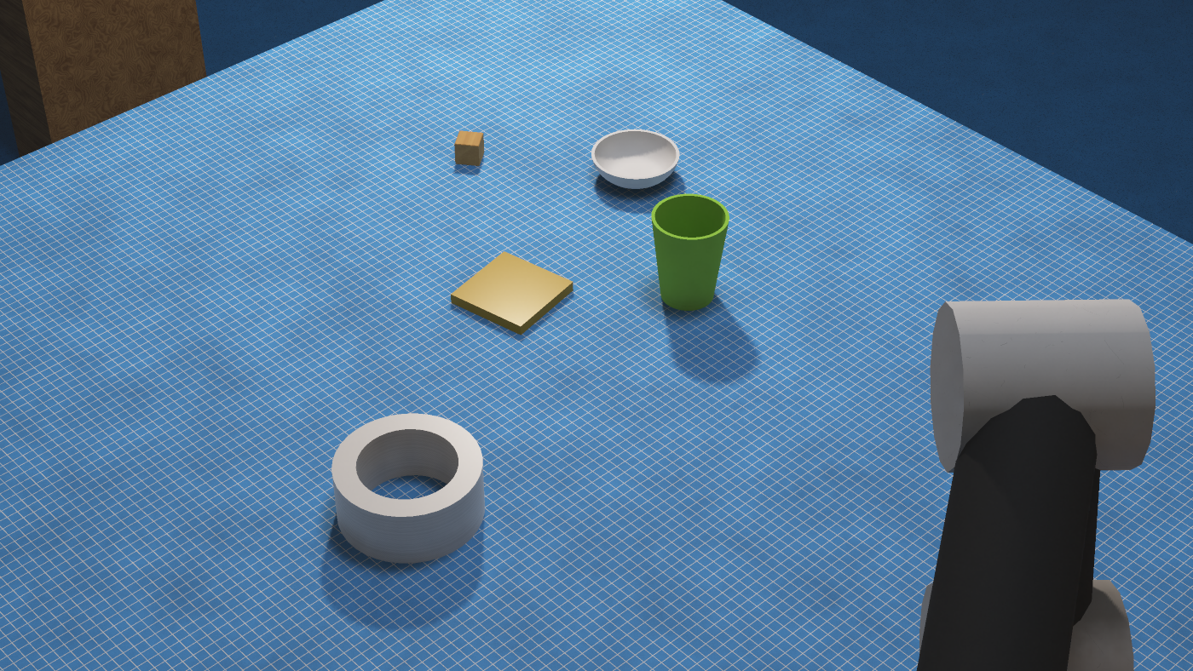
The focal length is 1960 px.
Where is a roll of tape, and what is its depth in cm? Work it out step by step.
Position in the image: (408, 519)
Edges: (334, 492), (483, 484)
Size in pixels = sqrt((483 - 334)**2 + (492 - 484)**2) = 149 px
Physical size ~ 10.8 cm
Depth = focal length * physical size / size in pixels = 1960 * 10.8 / 149 = 142.1 cm
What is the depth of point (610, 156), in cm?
183.1
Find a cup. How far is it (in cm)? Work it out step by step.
Position in the image: (688, 249)
Edges: (687, 194), (700, 308)
Size in pixels = sqrt((700 - 687)**2 + (308 - 194)**2) = 115 px
Physical size ~ 9.7 cm
Depth = focal length * physical size / size in pixels = 1960 * 9.7 / 115 = 165.3 cm
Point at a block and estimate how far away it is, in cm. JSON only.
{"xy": [469, 148], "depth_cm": 182.2}
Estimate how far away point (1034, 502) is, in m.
1.042
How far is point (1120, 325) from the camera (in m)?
1.095
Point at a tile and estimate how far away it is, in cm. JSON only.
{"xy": [512, 292], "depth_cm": 167.1}
